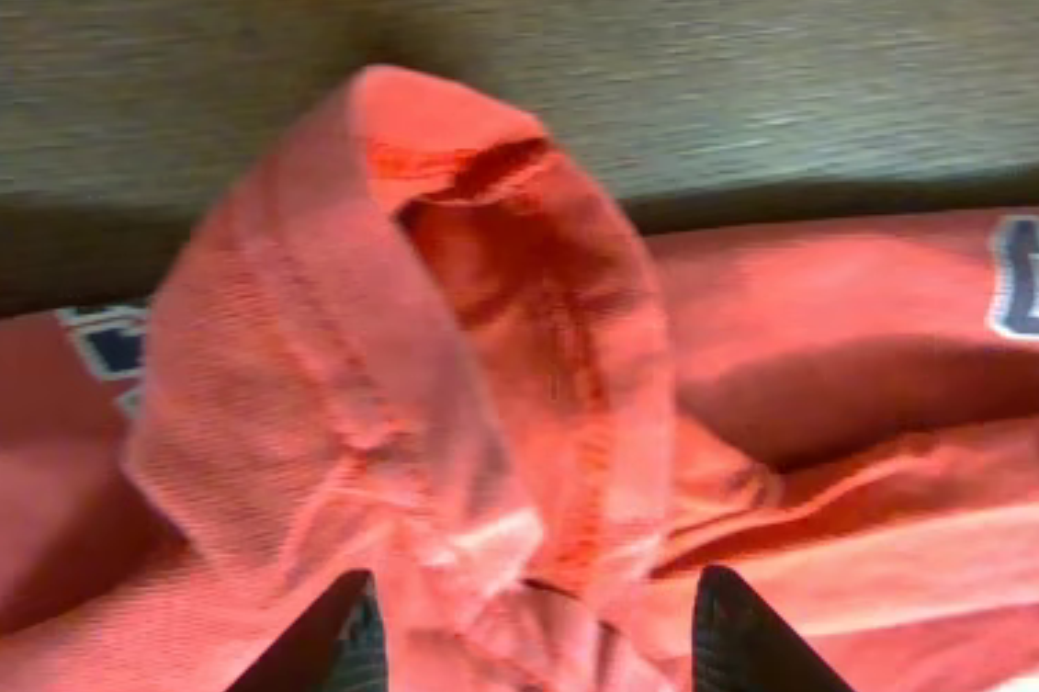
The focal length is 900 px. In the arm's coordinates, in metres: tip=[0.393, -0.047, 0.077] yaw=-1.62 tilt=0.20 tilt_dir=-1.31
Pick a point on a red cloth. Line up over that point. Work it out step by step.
Red cloth: at (1034, 464)
Where the gripper would land: (510, 516)
Offset right in the image ≈ 0.112 m
Offset up in the image ≈ -0.030 m (as if seen from straight overhead; perspective puts the point's pixel above the landing spot)
Image right, in the arm's axes = (cos(yaw), sin(yaw)) = (cos(-1.62), sin(-1.62)) = (-0.049, -0.999)
Image up, in the arm's axes = (-sin(yaw), cos(yaw)) = (0.999, -0.049)
Move = offset right × image right + offset up × image up = 0.112 × (-0.049, -0.999) + (-0.030) × (0.999, -0.049) = (-0.035, -0.110) m
New position = tip + move = (0.393, -0.047) + (-0.035, -0.110) = (0.358, -0.157) m
Length of the move = √((-0.035)² + (-0.110)²) = 0.115 m
Already lined up (within 0.02 m)? 0.115 ≥ 0.02, so no
